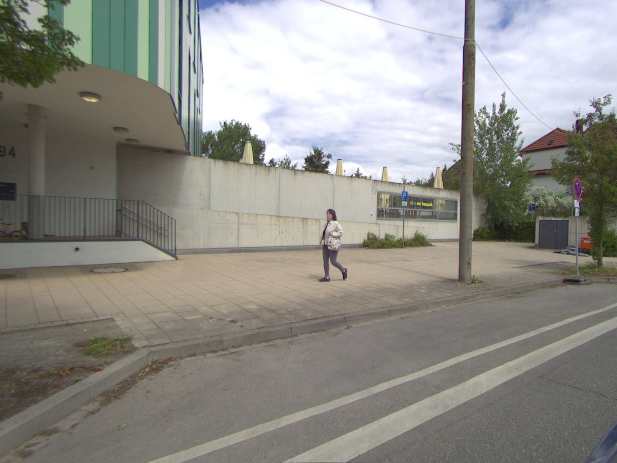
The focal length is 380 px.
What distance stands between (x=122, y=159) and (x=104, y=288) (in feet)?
23.9

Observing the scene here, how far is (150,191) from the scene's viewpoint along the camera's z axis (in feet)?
44.5

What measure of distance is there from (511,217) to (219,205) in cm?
2165

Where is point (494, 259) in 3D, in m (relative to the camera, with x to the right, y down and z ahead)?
(7.05, 1.04, 14.21)

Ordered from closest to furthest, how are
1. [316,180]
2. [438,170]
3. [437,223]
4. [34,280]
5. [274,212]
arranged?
[34,280] → [274,212] → [316,180] → [437,223] → [438,170]

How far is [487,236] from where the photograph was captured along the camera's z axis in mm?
27292

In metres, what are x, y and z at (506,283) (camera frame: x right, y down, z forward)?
(4.90, 1.23, 9.30)

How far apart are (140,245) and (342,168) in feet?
49.2

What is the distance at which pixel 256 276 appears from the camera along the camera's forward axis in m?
8.63

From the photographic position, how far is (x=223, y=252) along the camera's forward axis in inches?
518

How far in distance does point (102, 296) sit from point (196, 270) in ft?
9.22

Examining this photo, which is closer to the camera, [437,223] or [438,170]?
[437,223]

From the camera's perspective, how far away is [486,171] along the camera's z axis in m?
26.8

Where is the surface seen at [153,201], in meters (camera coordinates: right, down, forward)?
(-5.42, -1.00, 13.62)

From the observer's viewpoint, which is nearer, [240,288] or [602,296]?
[240,288]

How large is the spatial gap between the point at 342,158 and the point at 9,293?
62.4ft

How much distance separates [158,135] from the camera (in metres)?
12.0

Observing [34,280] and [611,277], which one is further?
[611,277]

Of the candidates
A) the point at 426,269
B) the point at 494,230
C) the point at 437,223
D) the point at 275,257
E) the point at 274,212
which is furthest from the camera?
the point at 494,230

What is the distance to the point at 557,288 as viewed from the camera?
9.27m

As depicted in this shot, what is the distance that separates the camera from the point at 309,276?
28.9 feet

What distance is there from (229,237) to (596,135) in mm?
12977

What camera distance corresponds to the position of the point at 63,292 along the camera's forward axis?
21.4 feet
